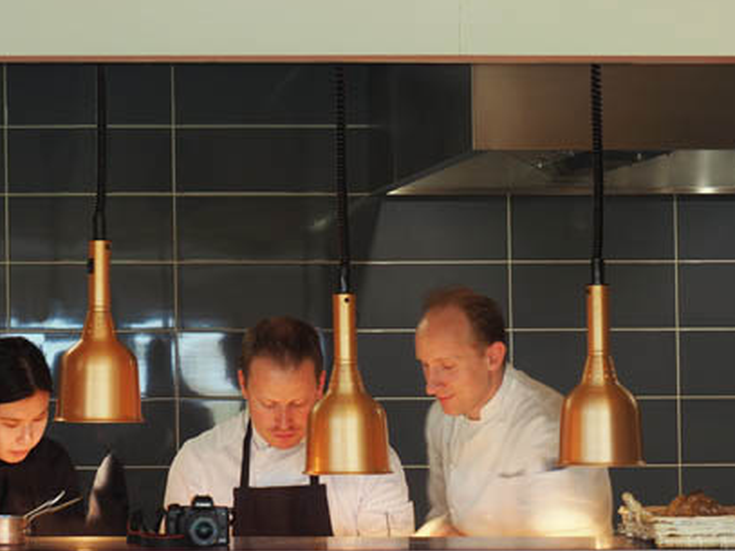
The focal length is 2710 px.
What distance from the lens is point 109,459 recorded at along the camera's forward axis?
10.1 m

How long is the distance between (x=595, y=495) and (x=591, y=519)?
96mm

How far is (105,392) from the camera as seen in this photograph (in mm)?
5573

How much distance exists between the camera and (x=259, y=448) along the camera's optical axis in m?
8.99

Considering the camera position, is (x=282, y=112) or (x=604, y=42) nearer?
(x=604, y=42)

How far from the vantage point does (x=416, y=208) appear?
33.5 feet

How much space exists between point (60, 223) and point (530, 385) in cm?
227

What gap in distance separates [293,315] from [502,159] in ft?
6.72

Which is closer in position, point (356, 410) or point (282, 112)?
point (356, 410)

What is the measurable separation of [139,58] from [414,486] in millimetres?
5242

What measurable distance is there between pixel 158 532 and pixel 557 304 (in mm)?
4661

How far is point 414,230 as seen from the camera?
1021 cm

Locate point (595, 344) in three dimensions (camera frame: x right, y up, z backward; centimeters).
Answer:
(47, -14, -554)

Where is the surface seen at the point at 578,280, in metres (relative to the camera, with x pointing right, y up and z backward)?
(0.80, -0.02, -10.26)

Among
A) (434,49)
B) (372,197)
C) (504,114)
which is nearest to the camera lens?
(434,49)

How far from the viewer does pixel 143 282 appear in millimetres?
10167

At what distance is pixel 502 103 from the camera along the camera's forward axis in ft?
22.7

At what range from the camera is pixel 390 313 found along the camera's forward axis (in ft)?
33.5

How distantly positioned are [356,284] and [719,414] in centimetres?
149

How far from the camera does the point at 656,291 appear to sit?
10335mm

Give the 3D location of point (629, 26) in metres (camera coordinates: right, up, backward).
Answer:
(0.49, 0.47, -5.07)

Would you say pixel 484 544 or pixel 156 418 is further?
pixel 156 418

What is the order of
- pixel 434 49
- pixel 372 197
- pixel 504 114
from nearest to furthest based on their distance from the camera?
1. pixel 434 49
2. pixel 504 114
3. pixel 372 197
